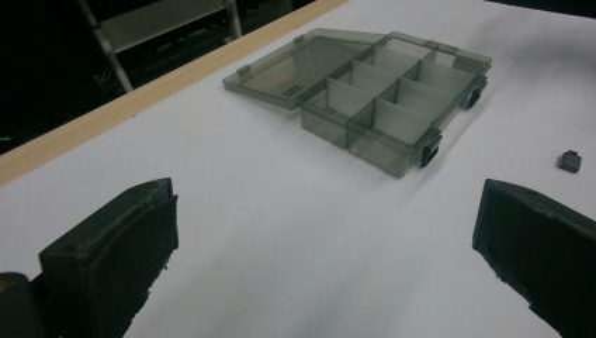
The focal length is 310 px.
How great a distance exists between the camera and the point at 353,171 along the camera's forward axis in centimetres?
30.3

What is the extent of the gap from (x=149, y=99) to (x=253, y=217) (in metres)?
0.28

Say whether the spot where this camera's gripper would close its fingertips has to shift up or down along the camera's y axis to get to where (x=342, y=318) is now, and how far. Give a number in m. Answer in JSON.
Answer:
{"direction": "down", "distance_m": 0.097}

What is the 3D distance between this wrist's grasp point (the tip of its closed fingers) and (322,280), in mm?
142

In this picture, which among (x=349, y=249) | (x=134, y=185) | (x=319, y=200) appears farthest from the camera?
(x=134, y=185)

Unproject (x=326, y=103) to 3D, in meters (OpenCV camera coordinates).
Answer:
(0.034, -0.078, 0.365)

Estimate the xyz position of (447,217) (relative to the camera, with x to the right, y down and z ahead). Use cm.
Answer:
(12.8, 4.1, 26.1)

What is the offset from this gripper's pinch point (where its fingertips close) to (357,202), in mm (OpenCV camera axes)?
(45, 22, 165)

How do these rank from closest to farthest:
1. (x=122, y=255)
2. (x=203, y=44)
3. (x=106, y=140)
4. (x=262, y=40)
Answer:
1. (x=122, y=255)
2. (x=106, y=140)
3. (x=262, y=40)
4. (x=203, y=44)

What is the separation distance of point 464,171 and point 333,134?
13.2cm

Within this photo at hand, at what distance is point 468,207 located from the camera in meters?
0.27

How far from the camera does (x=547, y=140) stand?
315mm

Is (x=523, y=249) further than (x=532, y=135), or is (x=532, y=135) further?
(x=532, y=135)

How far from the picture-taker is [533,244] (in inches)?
2.76

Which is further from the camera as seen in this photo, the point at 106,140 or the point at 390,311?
the point at 106,140

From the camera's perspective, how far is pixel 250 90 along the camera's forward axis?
0.39 meters

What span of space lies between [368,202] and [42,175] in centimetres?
34.9

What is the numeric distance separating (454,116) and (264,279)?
0.881 ft

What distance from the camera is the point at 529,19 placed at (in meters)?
0.50

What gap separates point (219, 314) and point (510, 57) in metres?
0.49

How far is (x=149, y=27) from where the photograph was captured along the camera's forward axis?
1539 millimetres

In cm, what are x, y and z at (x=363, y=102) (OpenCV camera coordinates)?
(6.9, -7.1, 32.5)

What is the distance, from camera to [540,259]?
0.07 meters

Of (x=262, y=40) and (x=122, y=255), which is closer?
(x=122, y=255)

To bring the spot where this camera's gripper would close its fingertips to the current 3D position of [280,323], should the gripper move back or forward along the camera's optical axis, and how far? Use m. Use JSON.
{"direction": "forward", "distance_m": 0.100}

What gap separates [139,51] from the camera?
181.9 centimetres

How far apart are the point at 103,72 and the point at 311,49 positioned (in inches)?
57.33
